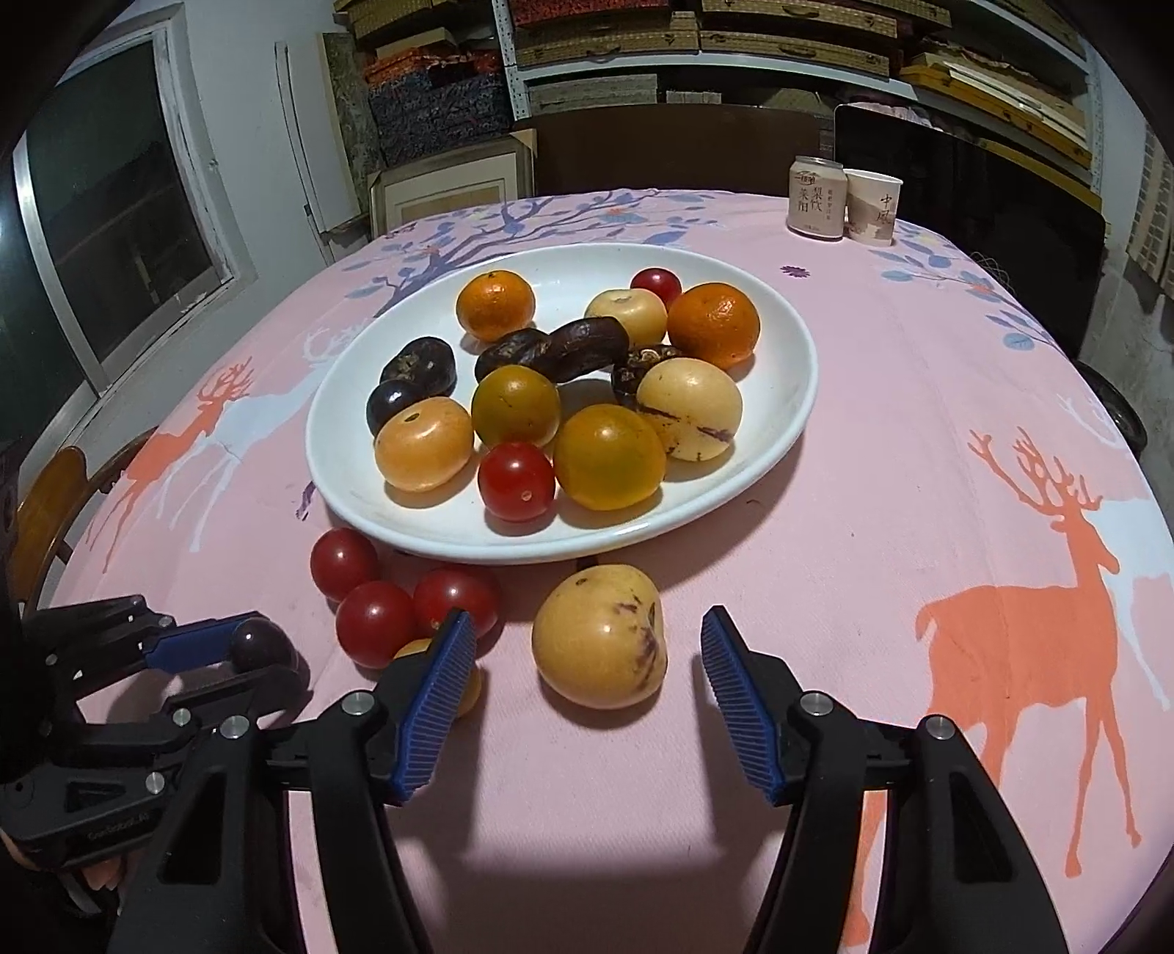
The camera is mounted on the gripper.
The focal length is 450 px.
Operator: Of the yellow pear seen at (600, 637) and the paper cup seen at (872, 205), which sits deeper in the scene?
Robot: The paper cup is further away.
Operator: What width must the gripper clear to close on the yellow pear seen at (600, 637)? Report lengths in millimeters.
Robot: Roughly 36 mm.
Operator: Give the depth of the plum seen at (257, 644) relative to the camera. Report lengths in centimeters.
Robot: Close to 12.1 cm.
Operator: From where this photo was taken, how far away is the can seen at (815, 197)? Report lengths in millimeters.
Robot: It's roughly 348 mm from the lens.
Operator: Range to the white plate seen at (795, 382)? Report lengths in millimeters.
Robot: The white plate seen at (795, 382) sits about 175 mm away.
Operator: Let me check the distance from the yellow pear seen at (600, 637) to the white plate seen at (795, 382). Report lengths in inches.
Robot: My estimate is 5.4 in.
